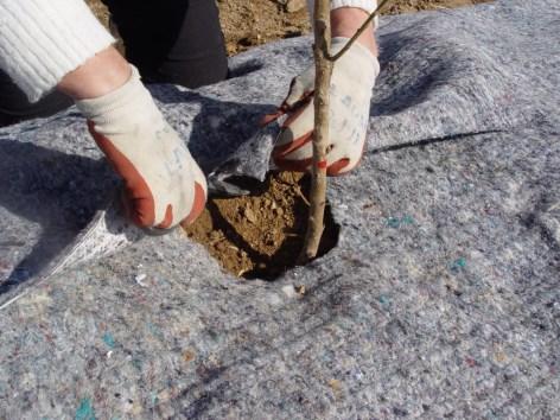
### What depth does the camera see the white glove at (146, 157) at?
44.3 in

